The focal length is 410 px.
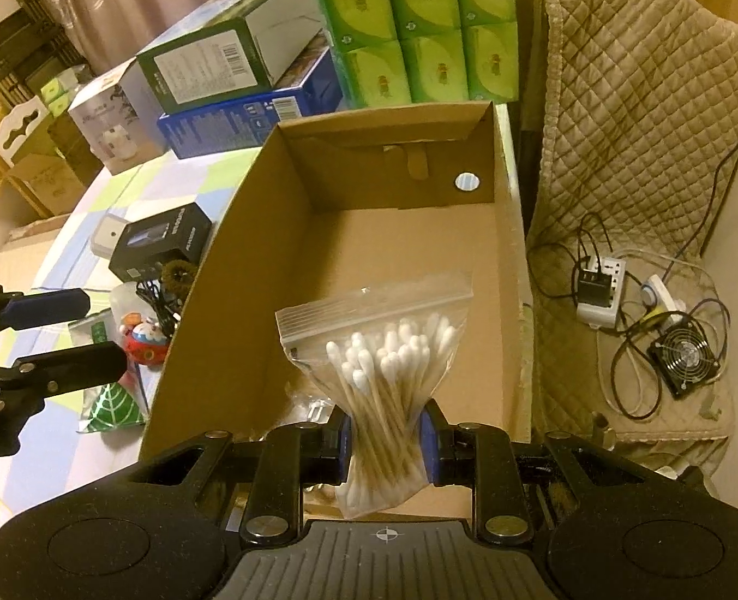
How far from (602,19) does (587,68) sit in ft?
0.287

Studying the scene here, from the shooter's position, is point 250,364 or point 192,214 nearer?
point 250,364

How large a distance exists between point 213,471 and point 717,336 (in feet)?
2.751

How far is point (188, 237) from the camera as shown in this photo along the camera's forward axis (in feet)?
1.487

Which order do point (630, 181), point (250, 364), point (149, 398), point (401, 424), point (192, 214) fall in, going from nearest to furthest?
1. point (401, 424)
2. point (250, 364)
3. point (149, 398)
4. point (192, 214)
5. point (630, 181)

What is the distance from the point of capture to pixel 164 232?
45.6cm

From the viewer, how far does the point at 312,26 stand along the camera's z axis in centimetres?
58.6

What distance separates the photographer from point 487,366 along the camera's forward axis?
320 millimetres

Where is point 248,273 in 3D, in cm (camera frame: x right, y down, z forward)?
(-10.1, -2.3, 33.3)

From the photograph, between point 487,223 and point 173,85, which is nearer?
point 487,223

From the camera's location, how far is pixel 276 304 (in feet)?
1.247

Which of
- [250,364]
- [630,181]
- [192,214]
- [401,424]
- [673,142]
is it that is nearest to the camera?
[401,424]

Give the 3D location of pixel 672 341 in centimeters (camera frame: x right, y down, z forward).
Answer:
(52.1, 6.8, 56.0)

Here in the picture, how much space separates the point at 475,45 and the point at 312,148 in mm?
276

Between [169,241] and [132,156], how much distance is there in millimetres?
358

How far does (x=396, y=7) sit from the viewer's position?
40.1cm

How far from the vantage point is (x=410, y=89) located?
1.638ft

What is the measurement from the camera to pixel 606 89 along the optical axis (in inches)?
19.12

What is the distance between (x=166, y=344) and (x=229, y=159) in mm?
329

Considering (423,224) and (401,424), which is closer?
(401,424)

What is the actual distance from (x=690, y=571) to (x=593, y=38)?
652 millimetres

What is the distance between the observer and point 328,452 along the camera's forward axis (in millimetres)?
90

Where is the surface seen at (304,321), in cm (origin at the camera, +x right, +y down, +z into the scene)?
(-2.0, 0.7, 12.7)
